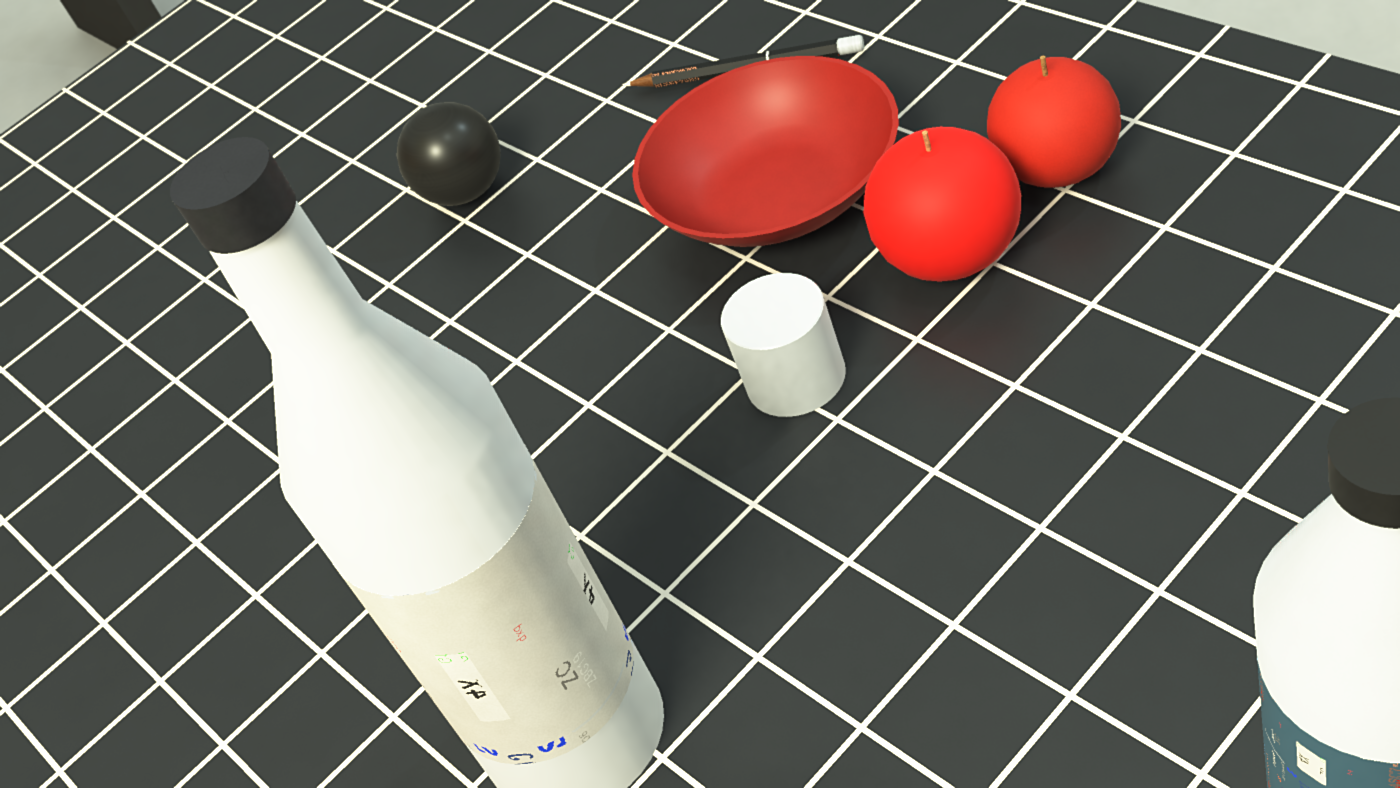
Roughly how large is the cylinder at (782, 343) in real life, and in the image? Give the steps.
Actual size ≈ 6.3 cm
Opposite edges: (761, 278), (805, 412)
Size in the image = √((805 − 761)² + (412 − 278)²) = 141 px
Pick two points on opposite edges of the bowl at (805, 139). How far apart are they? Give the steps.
Actual size ≈ 13.7 cm
Opposite edges: (637, 195), (897, 109)
Size in the image = √((897 − 637)² + (195 − 109)²) = 274 px
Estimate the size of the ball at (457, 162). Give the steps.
Actual size ≈ 5.5 cm
Opposite edges: (412, 117), (485, 190)
Size in the image = √((485 − 412)² + (190 − 117)²) = 103 px
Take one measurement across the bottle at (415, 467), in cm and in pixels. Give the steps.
Actual size ≈ 7.3 cm
Opposite edges: (307, 528), (508, 417)
Size in the image = √((508 − 307)² + (528 − 417)²) = 230 px
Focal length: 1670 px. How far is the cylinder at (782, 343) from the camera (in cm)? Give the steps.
Depth = focal length × actual size / size in the image = 1670 × 6.3 / 141 = 74.6 cm
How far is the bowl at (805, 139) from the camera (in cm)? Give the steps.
Depth = focal length × actual size / size in the image = 1670 × 13.7 / 274 = 83.5 cm
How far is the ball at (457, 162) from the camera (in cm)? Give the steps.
Depth = focal length × actual size / size in the image = 1670 × 5.5 / 103 = 89.2 cm
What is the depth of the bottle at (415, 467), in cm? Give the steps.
Depth = focal length × actual size / size in the image = 1670 × 7.3 / 230 = 53.0 cm
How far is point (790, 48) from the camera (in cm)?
93.5
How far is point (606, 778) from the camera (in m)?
0.643
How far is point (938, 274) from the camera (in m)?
0.764
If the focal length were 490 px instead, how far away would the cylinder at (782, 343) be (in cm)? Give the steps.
Depth = focal length × actual size / size in the image = 490 × 6.3 / 141 = 21.9 cm
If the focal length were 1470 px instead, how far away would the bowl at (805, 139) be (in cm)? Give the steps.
Depth = focal length × actual size / size in the image = 1470 × 13.7 / 274 = 73.5 cm
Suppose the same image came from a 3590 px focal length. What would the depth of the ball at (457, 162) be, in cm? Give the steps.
Depth = focal length × actual size / size in the image = 3590 × 5.5 / 103 = 191.7 cm
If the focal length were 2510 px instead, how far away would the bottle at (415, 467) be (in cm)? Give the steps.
Depth = focal length × actual size / size in the image = 2510 × 7.3 / 230 = 79.7 cm
